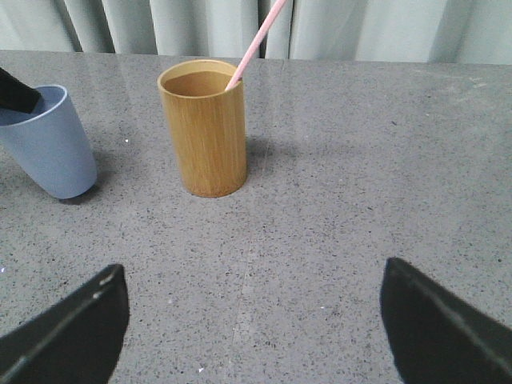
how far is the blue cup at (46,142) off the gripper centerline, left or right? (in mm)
194 mm to the left
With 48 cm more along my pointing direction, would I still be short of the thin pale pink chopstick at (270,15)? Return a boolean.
false
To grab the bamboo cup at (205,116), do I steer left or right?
left
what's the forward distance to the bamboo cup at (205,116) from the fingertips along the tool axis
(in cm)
26.4 cm
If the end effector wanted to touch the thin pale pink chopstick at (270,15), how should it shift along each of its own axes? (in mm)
10 mm to the right, then 86 mm up, then 263 mm forward
